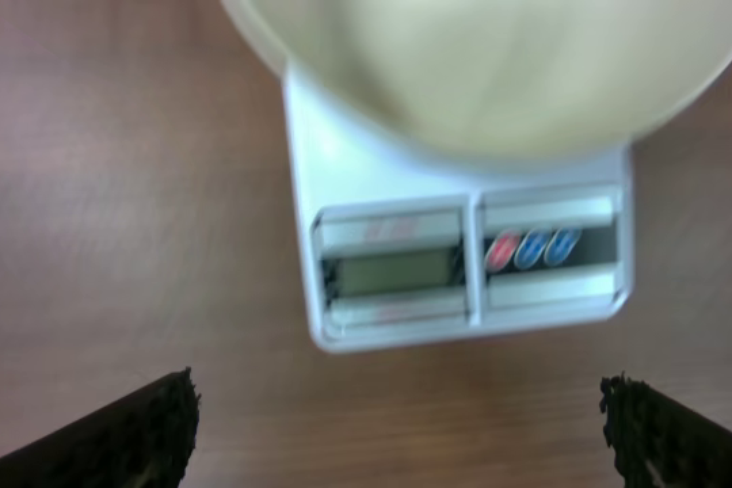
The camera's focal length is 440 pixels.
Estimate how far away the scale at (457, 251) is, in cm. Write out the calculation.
Physical size ≈ 15.4 cm
Edges: (296, 210), (631, 177)
Size in pixels = √((631 − 296)² + (210 − 177)²) = 337 px
Distance = focal length × physical size ÷ size in pixels = 440 × 15.4 ÷ 337 = 20.1 cm
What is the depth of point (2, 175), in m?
0.20
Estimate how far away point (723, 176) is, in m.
0.23
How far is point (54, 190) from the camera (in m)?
0.20
